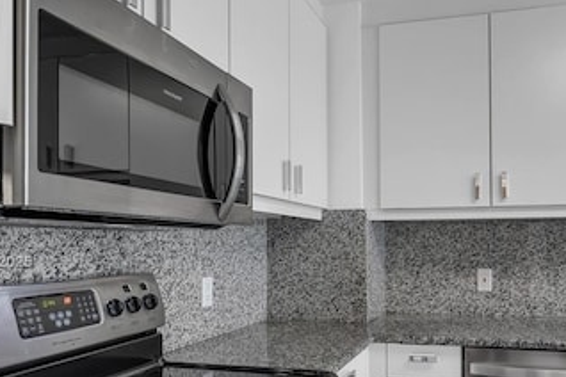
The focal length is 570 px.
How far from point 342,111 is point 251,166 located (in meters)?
1.05

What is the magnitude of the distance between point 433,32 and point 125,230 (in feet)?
5.19

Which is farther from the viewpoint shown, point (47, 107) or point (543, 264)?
point (543, 264)

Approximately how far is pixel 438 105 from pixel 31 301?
1807 mm

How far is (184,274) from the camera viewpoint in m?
1.99

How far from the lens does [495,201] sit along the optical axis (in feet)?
7.62

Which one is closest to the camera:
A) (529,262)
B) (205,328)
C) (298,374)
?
(298,374)

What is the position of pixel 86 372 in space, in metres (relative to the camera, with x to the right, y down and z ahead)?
(-0.45, 0.43, 1.35)

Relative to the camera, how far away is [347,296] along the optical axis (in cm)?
248

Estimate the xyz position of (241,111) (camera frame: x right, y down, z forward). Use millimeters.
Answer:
(-99, -195, 1554)

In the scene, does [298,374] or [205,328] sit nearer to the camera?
[298,374]

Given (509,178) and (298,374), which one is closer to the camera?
(298,374)

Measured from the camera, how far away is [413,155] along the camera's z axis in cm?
249

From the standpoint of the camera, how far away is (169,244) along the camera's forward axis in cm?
193

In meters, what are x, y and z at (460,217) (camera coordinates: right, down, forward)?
(0.78, 0.13, 2.40)

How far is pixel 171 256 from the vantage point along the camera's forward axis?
1.93 metres

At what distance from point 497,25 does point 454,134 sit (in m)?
0.48

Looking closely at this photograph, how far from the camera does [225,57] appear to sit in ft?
5.46

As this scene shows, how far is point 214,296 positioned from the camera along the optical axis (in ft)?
7.17

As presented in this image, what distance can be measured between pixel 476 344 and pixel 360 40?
4.72 ft

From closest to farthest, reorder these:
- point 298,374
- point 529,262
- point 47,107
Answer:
1. point 47,107
2. point 298,374
3. point 529,262

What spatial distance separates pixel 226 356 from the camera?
1785 millimetres

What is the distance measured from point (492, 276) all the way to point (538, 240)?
271 millimetres
